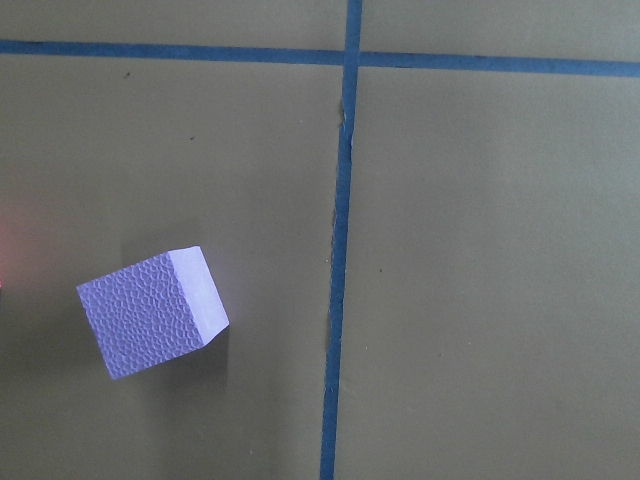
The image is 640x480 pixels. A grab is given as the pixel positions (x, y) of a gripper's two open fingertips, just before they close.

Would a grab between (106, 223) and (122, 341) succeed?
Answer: No

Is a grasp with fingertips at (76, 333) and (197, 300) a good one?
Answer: No

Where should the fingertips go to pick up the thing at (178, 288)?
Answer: [[131, 249], [194, 364]]

